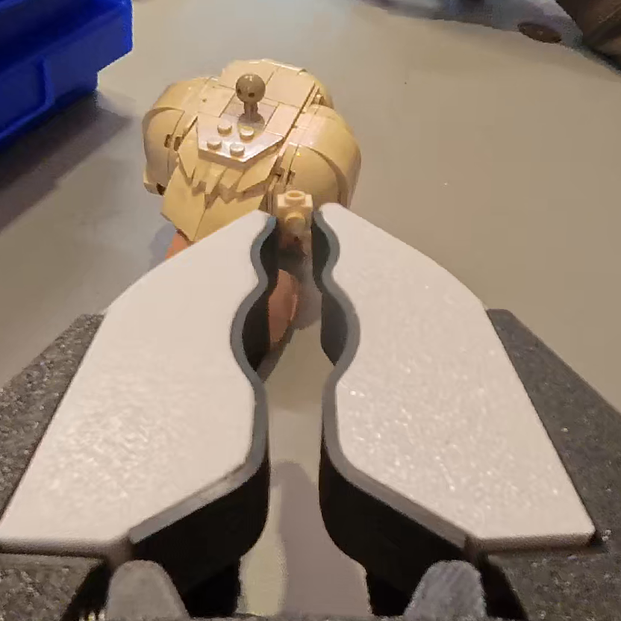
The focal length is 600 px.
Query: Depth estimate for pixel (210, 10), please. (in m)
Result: 0.396 meters
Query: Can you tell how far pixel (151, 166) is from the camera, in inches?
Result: 8.3 inches
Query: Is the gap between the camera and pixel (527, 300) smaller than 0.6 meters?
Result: yes
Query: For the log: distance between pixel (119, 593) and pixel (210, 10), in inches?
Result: 16.2 inches
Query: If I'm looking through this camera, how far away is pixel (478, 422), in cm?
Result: 7.9 centimeters
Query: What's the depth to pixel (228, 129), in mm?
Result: 193 millimeters
